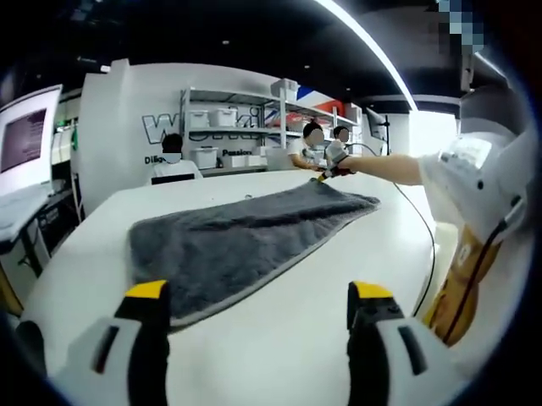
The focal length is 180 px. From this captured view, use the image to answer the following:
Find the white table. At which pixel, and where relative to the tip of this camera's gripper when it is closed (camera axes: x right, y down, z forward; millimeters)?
(296, 337), offset (29, 74, 7)

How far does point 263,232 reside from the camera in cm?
33.3

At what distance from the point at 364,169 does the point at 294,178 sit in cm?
64.2

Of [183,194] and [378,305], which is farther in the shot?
[183,194]

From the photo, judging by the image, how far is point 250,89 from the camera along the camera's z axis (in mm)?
2758

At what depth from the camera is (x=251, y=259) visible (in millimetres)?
254

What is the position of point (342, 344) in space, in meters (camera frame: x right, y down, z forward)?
(0.068, 0.129, 0.116)

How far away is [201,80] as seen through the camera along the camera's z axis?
2217mm

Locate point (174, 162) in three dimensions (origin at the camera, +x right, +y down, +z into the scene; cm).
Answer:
(-115.2, -51.2, 193.6)

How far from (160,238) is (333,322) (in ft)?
0.994

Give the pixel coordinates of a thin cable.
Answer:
[434, 250]

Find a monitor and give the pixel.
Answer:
(25, 140)

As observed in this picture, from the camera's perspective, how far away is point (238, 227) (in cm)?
34.1

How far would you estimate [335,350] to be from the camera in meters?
0.111

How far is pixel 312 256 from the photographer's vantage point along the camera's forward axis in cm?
27.2

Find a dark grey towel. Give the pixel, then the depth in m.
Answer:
[246,241], 0.299 m

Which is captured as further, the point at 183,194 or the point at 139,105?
the point at 139,105

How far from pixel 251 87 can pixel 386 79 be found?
3.670 m

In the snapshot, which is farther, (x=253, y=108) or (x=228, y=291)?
(x=253, y=108)

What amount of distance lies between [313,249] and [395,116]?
6.181 metres

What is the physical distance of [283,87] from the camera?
288.0 cm
